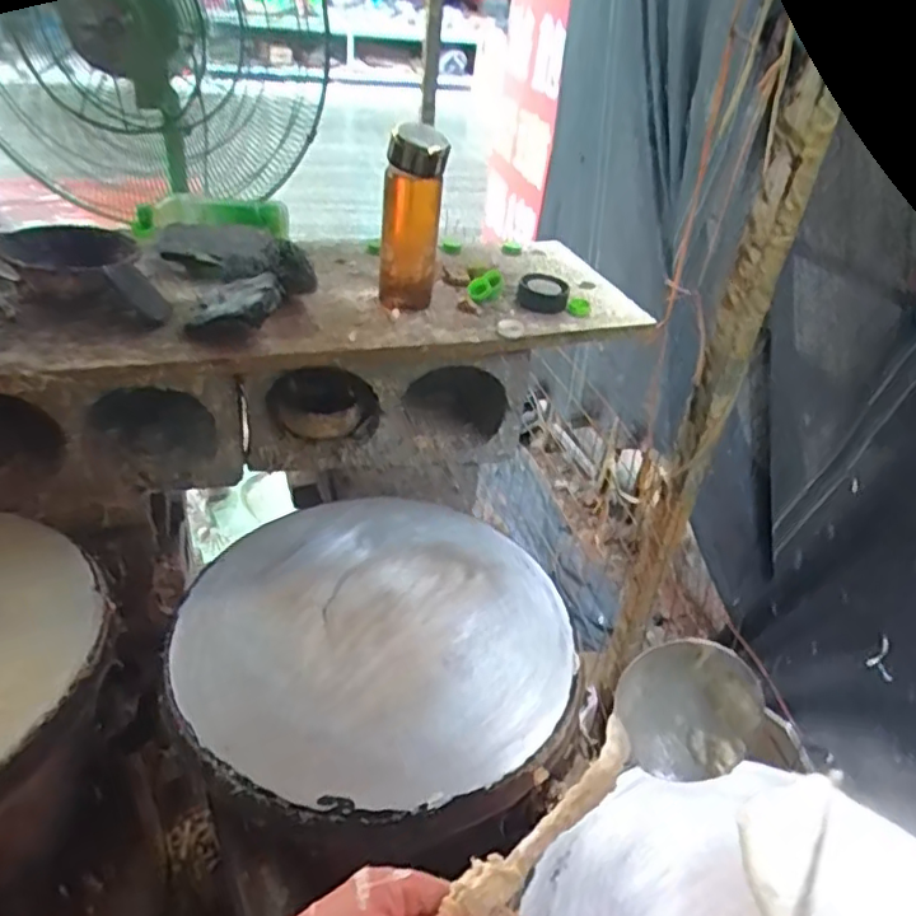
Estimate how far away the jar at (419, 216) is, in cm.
87.5
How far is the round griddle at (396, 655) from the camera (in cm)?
69.0
